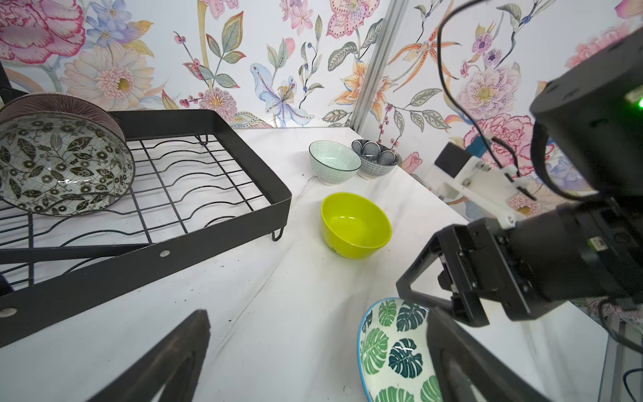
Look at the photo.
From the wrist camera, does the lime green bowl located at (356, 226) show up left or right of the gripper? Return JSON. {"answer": "right"}
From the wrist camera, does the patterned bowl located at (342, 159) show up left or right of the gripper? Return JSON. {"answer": "right"}
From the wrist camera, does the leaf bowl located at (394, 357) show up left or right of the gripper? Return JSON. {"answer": "right"}
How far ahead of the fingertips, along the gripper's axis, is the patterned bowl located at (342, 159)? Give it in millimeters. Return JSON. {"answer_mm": 427}
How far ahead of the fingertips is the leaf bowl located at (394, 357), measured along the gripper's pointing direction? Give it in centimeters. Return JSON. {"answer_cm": 8.4}
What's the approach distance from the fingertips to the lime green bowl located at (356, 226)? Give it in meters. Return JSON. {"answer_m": 0.264}
